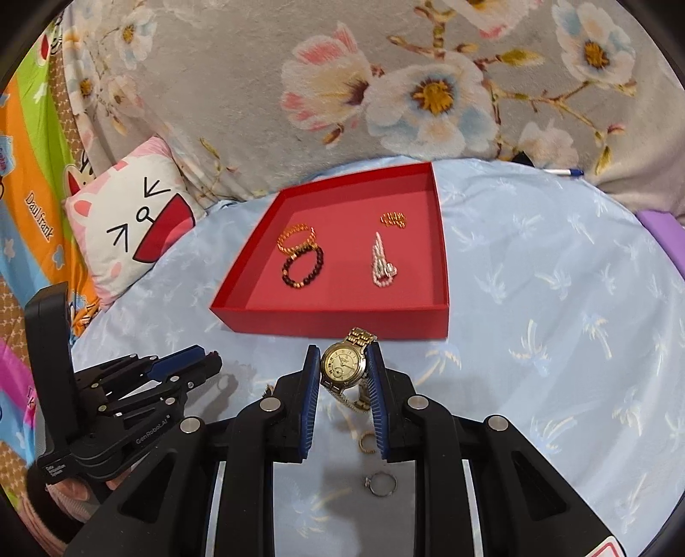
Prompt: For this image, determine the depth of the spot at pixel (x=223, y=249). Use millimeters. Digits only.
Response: 451

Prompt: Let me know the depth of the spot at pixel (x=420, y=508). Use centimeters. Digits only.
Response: 4.4

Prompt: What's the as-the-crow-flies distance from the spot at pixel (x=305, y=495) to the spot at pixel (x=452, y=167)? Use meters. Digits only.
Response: 0.481

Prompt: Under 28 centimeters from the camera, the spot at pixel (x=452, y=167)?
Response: No

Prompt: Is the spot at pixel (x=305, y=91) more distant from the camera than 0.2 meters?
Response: Yes

